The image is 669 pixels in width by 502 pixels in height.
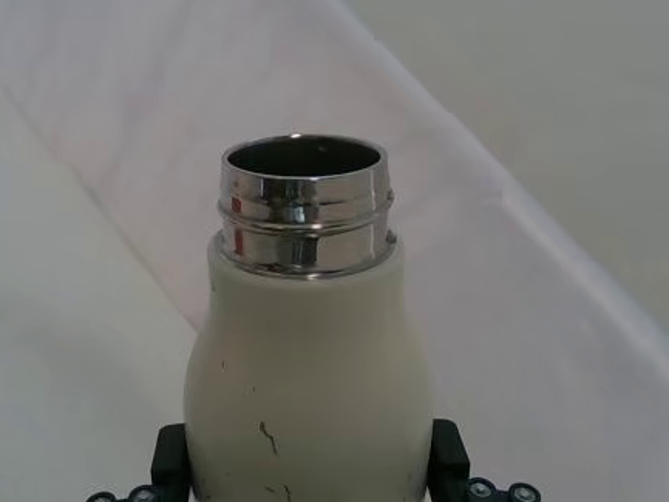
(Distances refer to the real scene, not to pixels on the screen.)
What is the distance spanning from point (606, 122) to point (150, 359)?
446 mm

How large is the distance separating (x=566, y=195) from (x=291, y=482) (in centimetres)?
49.7

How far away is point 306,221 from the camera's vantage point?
123 millimetres

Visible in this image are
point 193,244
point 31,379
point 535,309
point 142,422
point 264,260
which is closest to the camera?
point 264,260

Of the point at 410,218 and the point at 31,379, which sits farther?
the point at 410,218

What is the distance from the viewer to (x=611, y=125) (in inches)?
22.06

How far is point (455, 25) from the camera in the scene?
588mm

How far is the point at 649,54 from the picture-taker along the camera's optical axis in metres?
0.55

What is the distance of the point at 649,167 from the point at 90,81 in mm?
521

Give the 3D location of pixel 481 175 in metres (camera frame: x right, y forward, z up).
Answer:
(0.114, 0.485, 0.059)

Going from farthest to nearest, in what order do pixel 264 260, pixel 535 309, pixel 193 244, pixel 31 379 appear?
pixel 193 244 → pixel 535 309 → pixel 31 379 → pixel 264 260

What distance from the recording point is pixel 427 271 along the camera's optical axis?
0.50 meters

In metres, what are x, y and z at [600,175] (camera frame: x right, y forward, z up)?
(0.237, 0.564, 0.068)

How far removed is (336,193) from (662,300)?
52.3 centimetres

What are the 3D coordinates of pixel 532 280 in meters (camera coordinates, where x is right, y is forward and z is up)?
(0.150, 0.479, -0.022)

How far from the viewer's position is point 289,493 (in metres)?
0.14

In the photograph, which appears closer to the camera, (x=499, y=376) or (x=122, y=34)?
(x=499, y=376)

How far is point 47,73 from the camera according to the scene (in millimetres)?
585

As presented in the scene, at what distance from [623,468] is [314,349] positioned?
0.43m

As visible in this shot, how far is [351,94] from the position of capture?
506 millimetres

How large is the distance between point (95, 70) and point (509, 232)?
40.9 cm

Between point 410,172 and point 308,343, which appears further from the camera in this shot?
point 410,172

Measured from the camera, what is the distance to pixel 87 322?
45.1 centimetres
